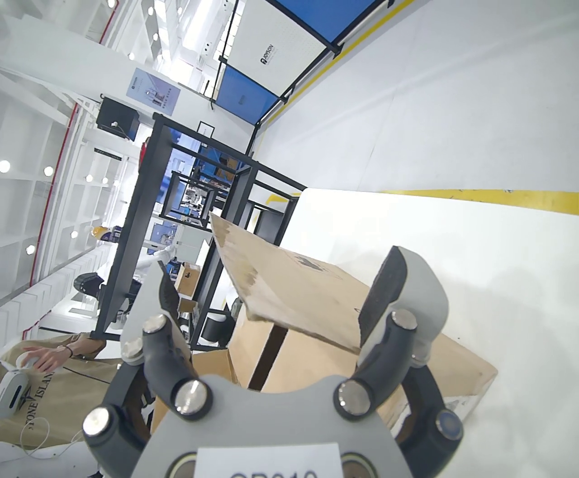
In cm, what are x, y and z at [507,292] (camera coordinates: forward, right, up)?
(21.2, 23.1, -5.3)

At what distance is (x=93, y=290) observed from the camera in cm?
169.6

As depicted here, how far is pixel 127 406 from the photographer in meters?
0.066

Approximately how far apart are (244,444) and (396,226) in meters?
0.372

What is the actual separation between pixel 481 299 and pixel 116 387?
1.044 ft

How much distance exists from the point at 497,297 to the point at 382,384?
254 mm

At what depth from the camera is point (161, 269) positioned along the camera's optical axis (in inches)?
4.09

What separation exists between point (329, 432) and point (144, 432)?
5.7 centimetres

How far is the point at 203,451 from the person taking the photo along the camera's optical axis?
1.90 inches

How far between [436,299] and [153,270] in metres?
0.119

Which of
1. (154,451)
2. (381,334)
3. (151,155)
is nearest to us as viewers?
(154,451)

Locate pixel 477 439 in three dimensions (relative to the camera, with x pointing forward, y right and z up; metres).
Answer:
(0.195, 0.193, -0.196)

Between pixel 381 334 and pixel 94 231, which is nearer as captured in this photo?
pixel 381 334

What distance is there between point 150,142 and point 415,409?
0.838 metres

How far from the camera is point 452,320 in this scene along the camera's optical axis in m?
0.251

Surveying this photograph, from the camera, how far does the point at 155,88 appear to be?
294.2 cm

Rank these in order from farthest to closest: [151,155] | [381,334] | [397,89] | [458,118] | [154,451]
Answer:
[397,89]
[458,118]
[151,155]
[381,334]
[154,451]

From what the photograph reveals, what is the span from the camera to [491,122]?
79.4 centimetres

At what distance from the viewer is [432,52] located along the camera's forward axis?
1.167m

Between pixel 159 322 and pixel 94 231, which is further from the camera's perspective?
pixel 94 231

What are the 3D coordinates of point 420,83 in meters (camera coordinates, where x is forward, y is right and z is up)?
(1.184, 0.789, 0.906)

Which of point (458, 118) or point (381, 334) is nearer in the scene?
point (381, 334)

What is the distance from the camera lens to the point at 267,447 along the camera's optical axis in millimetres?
50
